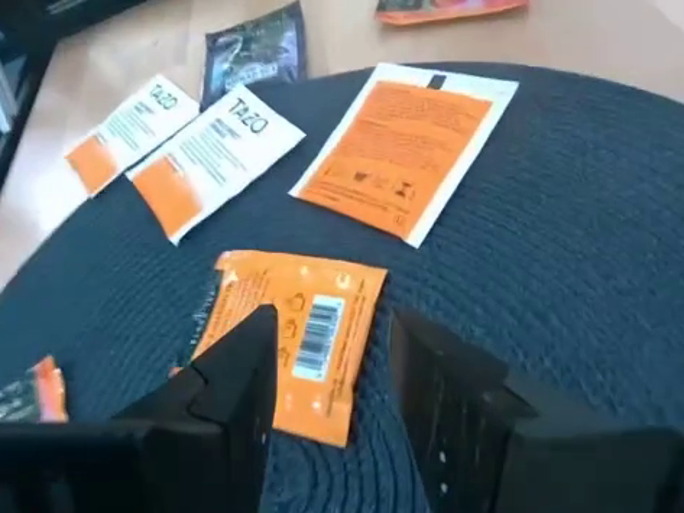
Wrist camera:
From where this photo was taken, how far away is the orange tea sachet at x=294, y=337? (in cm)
17 centimeters
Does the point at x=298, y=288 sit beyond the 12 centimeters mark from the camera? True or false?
True
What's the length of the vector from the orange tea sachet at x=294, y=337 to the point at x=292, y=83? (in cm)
15 centimeters
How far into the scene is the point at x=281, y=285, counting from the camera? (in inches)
7 inches
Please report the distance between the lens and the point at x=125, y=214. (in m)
0.24 meters
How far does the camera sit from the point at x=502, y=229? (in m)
0.17 meters
